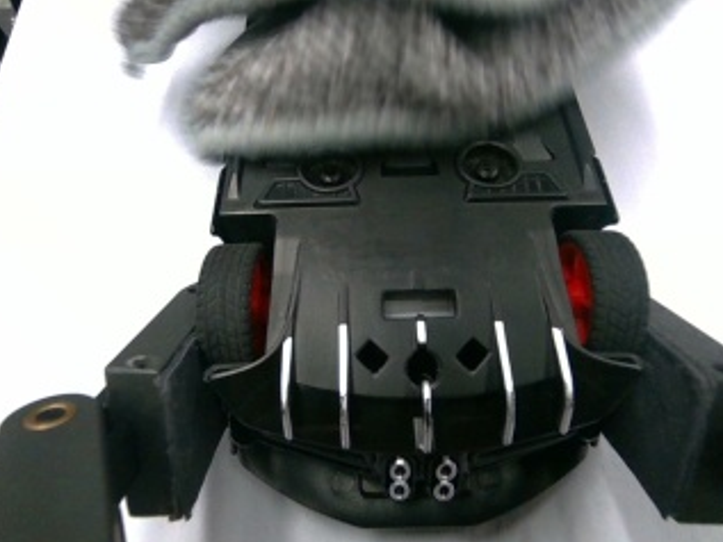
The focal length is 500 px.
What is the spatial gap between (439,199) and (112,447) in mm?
58

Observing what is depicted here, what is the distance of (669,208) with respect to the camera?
0.125 meters

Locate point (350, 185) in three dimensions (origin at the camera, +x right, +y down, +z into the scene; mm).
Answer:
(-2, -14, 81)

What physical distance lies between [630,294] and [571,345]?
0.040 feet

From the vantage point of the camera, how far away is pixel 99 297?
115mm

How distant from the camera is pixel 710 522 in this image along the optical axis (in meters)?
0.066

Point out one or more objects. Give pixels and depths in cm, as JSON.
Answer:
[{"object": "cloth", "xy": [388, 67], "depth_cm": 9.1}, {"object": "car", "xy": [423, 281], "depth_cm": 7.2}]

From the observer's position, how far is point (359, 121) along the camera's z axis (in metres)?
0.085

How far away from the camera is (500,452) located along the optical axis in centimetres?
7.6

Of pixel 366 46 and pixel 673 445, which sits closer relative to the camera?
pixel 673 445

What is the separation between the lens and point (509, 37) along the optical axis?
94 mm

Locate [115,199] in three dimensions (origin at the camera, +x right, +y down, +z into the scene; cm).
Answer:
(-6.4, -1.9, 12.8)

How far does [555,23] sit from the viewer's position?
94 mm

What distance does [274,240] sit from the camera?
8.2 cm

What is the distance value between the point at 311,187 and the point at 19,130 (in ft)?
0.357

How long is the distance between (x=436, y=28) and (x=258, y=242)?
0.051 m

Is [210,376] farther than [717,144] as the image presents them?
No
